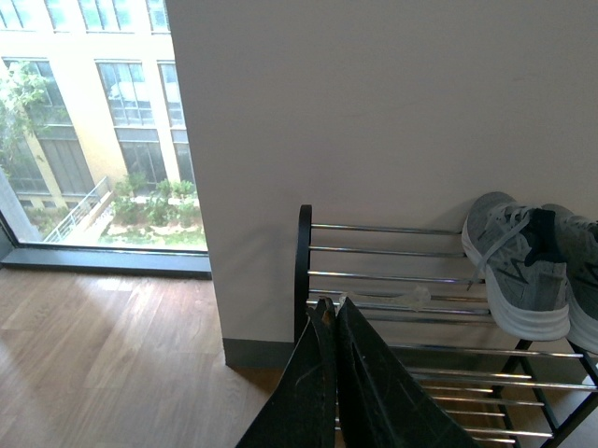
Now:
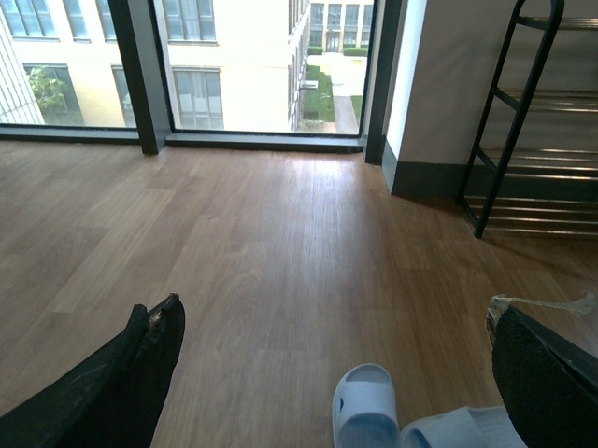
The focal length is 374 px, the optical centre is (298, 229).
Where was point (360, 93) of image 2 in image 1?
hidden
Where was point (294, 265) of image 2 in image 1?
hidden
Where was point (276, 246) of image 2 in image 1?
hidden
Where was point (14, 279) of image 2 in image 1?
out of view
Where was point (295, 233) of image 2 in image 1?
hidden
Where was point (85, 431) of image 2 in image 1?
on the gripper
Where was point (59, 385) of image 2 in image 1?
on the gripper
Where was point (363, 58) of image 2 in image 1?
hidden
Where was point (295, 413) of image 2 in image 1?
out of view
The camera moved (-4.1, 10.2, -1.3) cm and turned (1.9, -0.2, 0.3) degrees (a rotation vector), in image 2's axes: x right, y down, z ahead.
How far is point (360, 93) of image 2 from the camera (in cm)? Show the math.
In image 1: hidden, so can't triangulate
Depth by eye ≈ 152.6 cm
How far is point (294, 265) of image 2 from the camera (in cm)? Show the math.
In image 1: hidden, so can't triangulate
Depth by eye ≈ 86.8 cm
